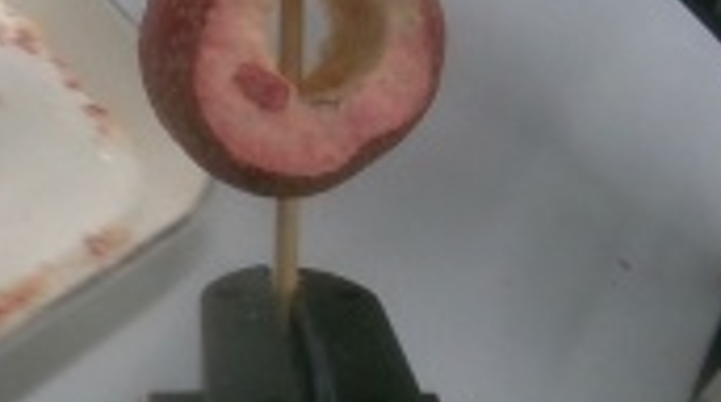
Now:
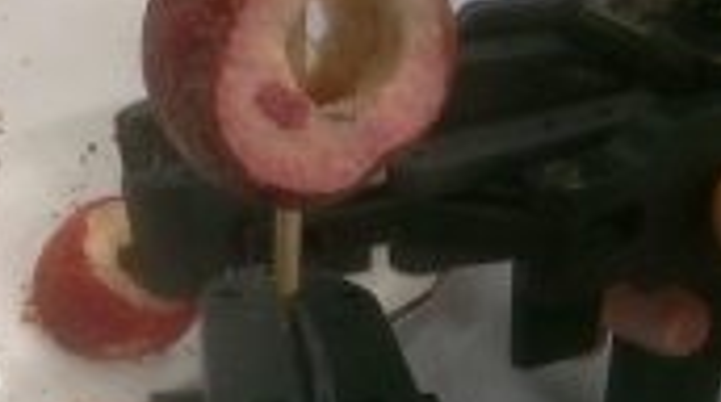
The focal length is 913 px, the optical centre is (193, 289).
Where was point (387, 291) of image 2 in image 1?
[153, 216]
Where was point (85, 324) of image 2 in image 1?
out of view
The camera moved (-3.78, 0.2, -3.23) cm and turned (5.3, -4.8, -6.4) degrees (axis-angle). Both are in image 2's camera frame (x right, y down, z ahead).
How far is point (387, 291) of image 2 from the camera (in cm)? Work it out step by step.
Match in image 1: (153, 216)
Lens distortion: small
With the camera's turn undone = (153, 216) rotated by (-5.3, 4.8, 6.4) degrees = (233, 301)
Disparity in x = 233 - 387 = -154 px
Pixels from centre = 233 - 193 = 40 px
Depth = (focal length × move right - pixels from centre × move ahead) / disparity = (913 × (-3.78) - 40 × (-3.23)) / (-154) = (-3451.14 - (-129.2)) / (-154) = -3321.94 / (-154) = 21.6 cm
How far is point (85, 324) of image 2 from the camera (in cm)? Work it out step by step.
Match in image 1: out of view, so can't triangulate
Depth by eye ≈ 16.0 cm
